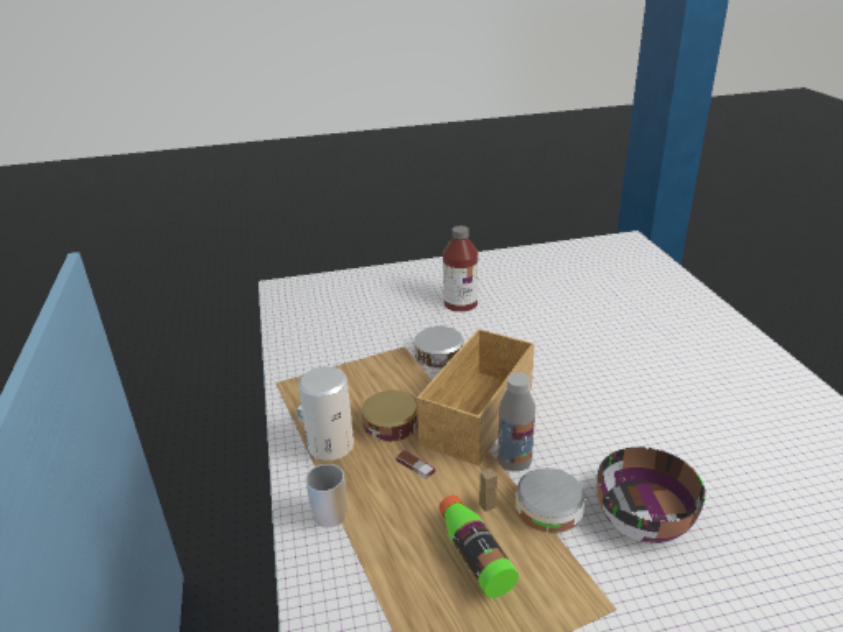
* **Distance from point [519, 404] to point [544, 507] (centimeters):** 13
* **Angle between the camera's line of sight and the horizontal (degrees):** 31
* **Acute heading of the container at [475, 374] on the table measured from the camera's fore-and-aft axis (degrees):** 30
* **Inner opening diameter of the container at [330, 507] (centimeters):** 4
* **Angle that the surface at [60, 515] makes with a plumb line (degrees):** 0
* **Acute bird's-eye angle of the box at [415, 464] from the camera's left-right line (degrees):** 41
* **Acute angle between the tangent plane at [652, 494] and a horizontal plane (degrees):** 0
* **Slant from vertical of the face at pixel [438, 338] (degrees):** 90
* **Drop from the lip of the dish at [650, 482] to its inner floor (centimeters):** 5
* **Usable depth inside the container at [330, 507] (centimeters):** 6
